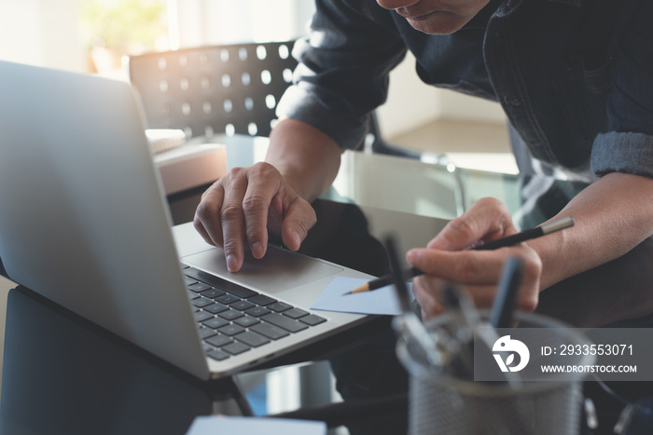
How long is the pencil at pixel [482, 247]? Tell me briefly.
Approximately 17.9 cm.
